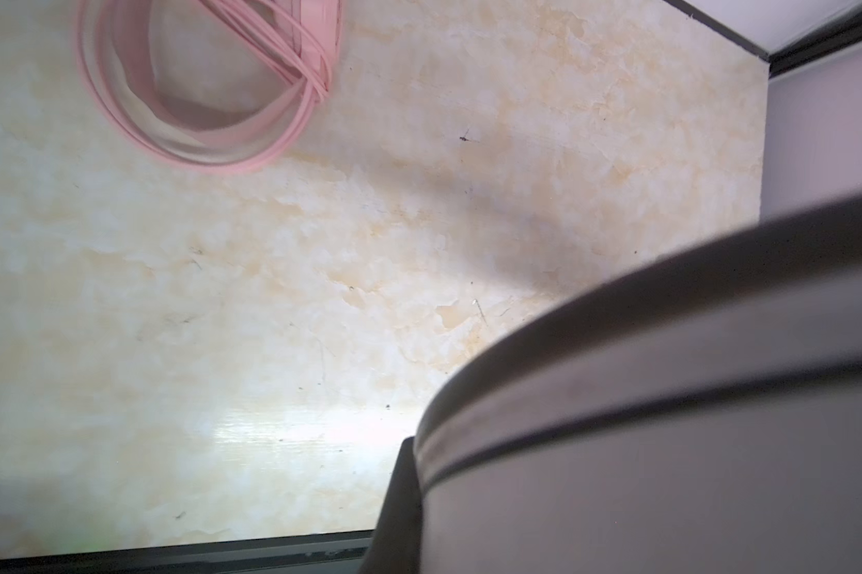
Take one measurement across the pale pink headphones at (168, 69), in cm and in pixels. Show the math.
Real size ≈ 20.7 cm
Edge pixels: (79, 69), (331, 69)
Apparent size = 331 - 79 = 252 px
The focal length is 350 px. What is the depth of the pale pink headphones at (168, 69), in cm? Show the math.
Distance from the camera = focal length × real size / apparent size = 350 × 20.7 / 252 = 28.8 cm
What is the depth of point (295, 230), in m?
0.343
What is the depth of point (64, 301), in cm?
28.2
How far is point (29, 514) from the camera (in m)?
0.272
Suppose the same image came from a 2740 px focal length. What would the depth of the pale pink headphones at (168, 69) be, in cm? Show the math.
Distance from the camera = focal length × real size / apparent size = 2740 × 20.7 / 252 = 225.1 cm
